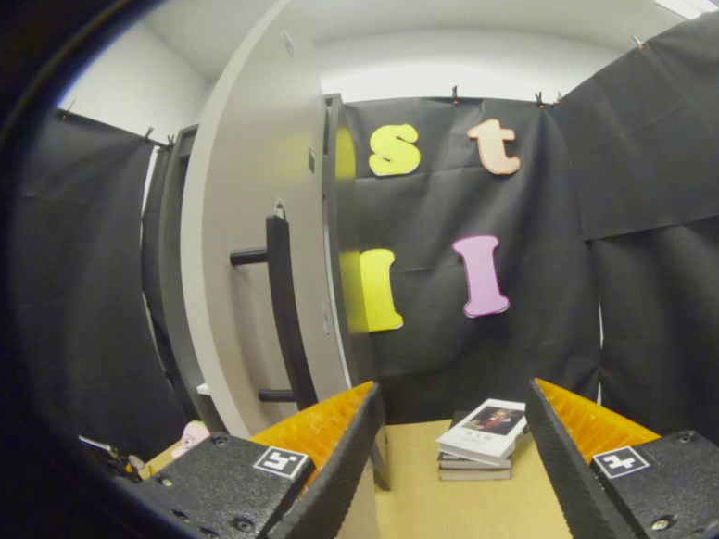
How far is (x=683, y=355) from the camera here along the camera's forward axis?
40.2 cm

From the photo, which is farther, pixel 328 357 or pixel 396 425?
pixel 396 425

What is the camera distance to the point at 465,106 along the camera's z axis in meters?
0.974

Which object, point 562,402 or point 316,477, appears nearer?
point 316,477

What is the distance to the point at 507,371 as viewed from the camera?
88.2 cm

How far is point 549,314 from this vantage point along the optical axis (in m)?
0.838

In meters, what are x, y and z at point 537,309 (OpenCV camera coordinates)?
(0.589, 0.158, 0.855)

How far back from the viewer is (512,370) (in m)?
0.876

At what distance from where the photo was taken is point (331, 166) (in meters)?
0.500

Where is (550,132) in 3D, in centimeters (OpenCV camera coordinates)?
(67.5, -60.8, 83.9)

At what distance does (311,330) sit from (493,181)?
0.874m

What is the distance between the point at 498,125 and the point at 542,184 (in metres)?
0.319

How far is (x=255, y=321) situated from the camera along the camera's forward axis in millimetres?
187

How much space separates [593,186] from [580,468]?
1019 millimetres

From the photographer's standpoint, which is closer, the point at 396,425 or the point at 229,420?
the point at 229,420

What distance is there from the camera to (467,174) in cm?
94.2

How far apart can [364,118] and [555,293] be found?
103.6cm
